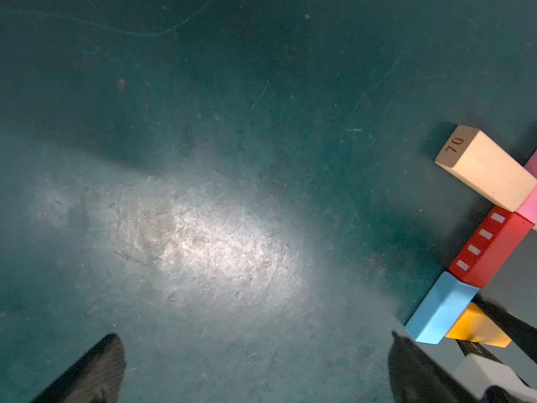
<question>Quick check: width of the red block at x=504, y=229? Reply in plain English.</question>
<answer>Probably around 28 millimetres.</answer>
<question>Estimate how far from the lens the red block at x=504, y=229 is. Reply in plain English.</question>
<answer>194 millimetres, roughly.</answer>
